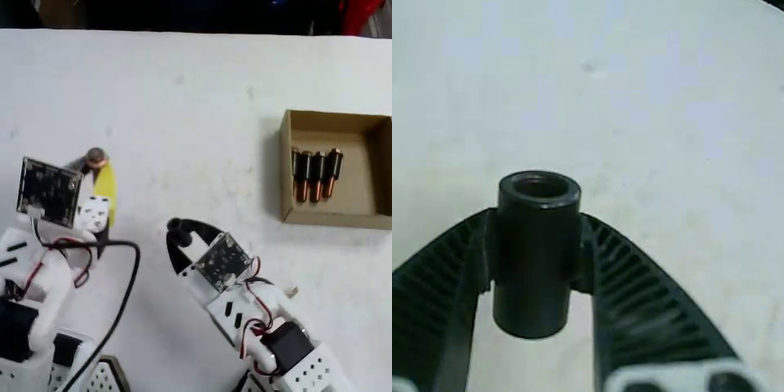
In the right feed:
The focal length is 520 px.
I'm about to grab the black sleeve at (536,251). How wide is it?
2.3 centimetres
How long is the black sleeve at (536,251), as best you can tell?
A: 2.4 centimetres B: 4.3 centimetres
B
